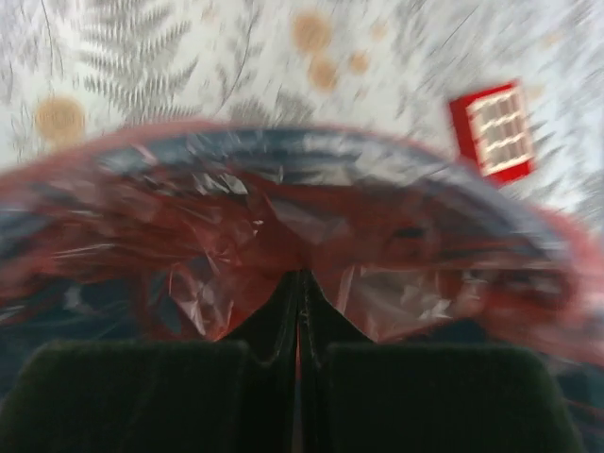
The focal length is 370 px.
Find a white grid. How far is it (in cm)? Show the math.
Pixel: (504, 143)
Edges: (492, 96), (508, 167)
Apparent size = sqrt((508 - 492)^2 + (167 - 96)^2) = 73 px
True size ≈ 7.4 cm
Depth = focal length * true size / apparent size = 370 * 7.4 / 73 = 37.5 cm
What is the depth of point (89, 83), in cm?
31.7
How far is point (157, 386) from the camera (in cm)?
3.2
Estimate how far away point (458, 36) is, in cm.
38.5
